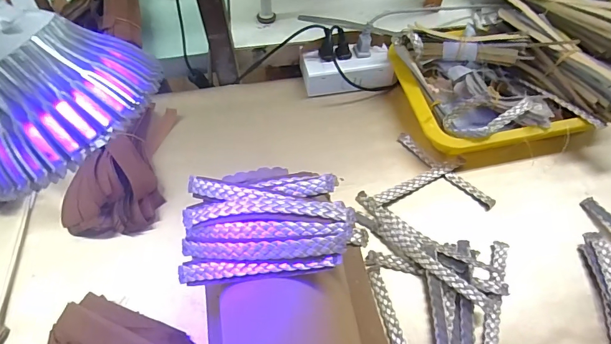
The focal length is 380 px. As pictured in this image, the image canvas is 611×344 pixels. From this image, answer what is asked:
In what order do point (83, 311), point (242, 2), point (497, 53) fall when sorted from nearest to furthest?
point (83, 311)
point (497, 53)
point (242, 2)

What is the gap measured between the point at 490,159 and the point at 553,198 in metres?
0.08

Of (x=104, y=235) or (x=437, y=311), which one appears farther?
(x=104, y=235)

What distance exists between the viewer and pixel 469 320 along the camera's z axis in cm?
35.5

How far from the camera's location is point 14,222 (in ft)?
1.41

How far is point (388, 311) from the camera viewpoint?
367 mm

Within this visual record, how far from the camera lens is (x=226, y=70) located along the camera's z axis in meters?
0.52

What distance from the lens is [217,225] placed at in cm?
28.7

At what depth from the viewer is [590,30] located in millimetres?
506

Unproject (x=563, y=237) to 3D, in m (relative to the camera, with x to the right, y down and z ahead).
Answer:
(0.282, 0.072, 0.415)

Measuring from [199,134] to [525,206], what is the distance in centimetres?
40.4

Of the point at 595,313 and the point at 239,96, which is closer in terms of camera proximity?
the point at 595,313

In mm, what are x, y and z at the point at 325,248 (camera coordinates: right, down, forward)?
(14, 54, 270)

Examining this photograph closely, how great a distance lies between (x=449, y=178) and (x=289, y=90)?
243 mm

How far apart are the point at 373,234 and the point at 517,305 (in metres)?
0.15

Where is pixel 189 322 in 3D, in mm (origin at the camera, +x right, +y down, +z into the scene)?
(-112, 145, 366)

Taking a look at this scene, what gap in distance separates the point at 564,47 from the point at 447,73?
0.14 m

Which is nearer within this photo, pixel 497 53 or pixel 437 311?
pixel 437 311

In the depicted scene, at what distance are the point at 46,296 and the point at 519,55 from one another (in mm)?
590

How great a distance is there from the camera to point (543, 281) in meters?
0.38

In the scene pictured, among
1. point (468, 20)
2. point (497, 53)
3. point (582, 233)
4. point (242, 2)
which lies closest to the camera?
point (582, 233)

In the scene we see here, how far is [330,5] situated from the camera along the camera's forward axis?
0.58 metres

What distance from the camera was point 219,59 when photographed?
50.5 cm
